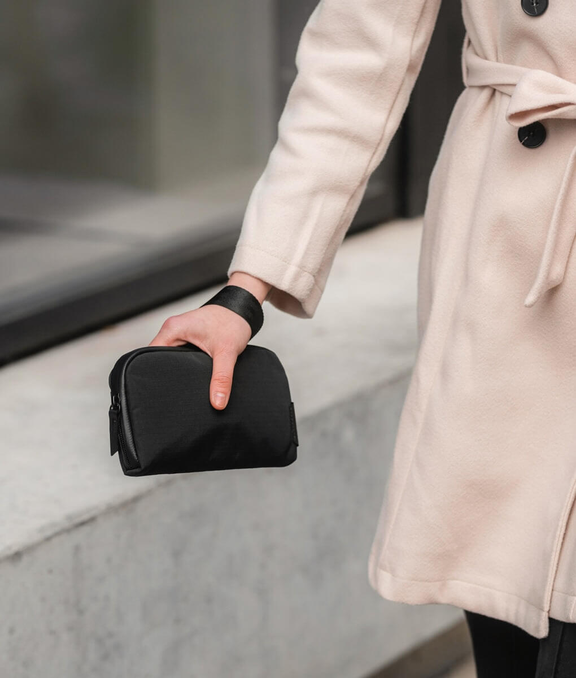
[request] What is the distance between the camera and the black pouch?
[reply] 169 centimeters
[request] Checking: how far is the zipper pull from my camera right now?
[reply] 170 centimeters
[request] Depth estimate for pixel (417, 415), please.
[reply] 177 centimeters
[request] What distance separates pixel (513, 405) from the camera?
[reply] 171 centimeters
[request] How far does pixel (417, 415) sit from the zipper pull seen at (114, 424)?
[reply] 33 centimeters
